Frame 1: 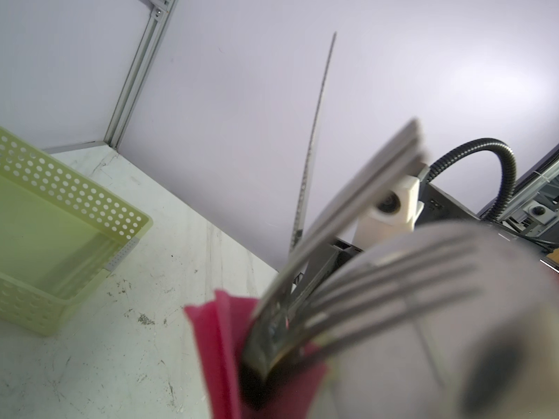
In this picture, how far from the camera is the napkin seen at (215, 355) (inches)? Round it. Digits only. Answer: 3
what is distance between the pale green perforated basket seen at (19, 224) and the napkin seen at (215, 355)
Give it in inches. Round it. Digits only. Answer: 20
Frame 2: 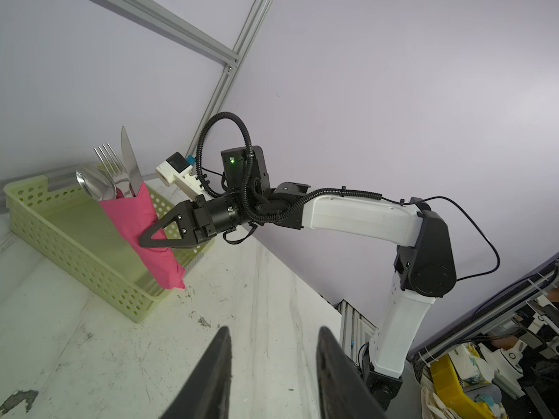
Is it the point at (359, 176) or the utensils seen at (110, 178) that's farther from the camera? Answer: point at (359, 176)
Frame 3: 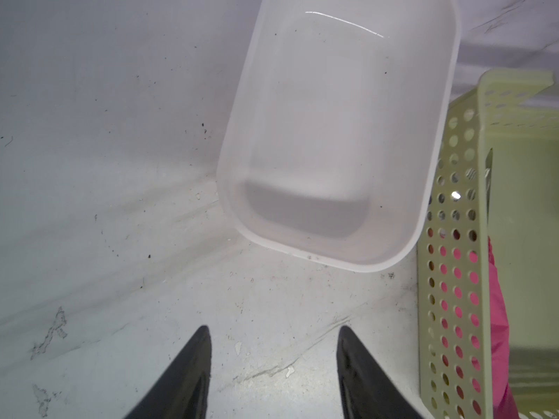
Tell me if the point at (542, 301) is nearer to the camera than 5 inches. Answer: No.
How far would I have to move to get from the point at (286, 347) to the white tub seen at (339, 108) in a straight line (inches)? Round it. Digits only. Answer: 9
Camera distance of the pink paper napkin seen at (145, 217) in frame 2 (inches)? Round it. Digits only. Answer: 14
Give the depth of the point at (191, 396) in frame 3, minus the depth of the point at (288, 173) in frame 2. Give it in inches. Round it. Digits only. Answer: -28
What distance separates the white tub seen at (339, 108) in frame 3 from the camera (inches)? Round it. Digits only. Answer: 10
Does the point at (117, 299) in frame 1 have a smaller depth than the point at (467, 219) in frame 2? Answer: Yes.
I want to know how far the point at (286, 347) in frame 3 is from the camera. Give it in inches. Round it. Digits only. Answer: 9
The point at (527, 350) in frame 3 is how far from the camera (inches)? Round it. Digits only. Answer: 10
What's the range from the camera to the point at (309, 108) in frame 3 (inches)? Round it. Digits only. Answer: 10
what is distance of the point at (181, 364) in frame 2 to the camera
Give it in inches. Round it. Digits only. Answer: 16
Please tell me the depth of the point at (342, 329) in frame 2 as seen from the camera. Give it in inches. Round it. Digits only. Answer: 28
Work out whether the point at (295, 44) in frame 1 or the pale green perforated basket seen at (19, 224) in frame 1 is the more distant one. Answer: point at (295, 44) in frame 1
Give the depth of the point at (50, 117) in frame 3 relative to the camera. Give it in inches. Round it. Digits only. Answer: 9
